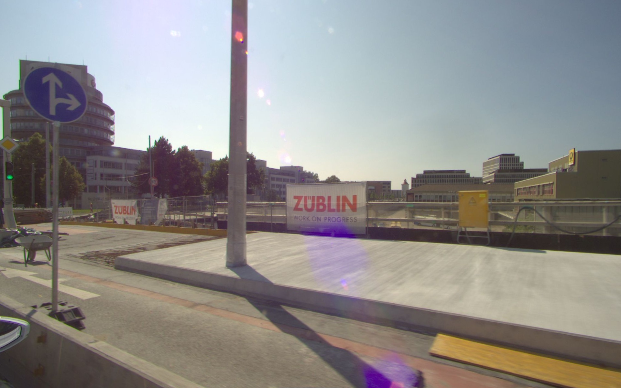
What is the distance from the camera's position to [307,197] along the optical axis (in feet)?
39.1

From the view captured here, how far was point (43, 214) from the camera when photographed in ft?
84.1

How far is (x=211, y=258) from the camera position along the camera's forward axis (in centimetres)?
734

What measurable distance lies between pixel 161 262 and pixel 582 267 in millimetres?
8446

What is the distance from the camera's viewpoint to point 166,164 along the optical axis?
215 feet

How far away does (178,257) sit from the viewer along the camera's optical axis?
7.60m

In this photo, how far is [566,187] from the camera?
71.3 m

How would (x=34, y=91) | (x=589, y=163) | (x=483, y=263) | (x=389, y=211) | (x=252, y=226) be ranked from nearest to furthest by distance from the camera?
(x=34, y=91)
(x=483, y=263)
(x=389, y=211)
(x=252, y=226)
(x=589, y=163)

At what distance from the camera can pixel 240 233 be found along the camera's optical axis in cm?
641

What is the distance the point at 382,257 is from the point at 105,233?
44.6 ft

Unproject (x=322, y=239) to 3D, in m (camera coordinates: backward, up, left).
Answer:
(-9.86, -1.19, -0.38)

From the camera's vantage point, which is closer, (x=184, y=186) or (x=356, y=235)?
(x=356, y=235)

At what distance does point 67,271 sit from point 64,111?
210 inches

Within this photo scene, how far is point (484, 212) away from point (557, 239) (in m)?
1.75

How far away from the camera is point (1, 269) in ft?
23.2

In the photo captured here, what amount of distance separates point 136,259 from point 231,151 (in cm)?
349

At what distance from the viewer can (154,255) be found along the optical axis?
25.5 feet

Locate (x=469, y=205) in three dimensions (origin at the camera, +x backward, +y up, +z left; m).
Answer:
(-8.71, -0.15, -4.35)

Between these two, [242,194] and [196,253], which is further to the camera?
[196,253]

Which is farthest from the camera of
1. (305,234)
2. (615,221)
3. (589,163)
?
(589,163)

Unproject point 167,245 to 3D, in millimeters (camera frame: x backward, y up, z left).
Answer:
(-9803, -1353, 4422)

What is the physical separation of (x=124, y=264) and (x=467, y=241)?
29.7ft

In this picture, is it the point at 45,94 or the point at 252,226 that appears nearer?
the point at 45,94
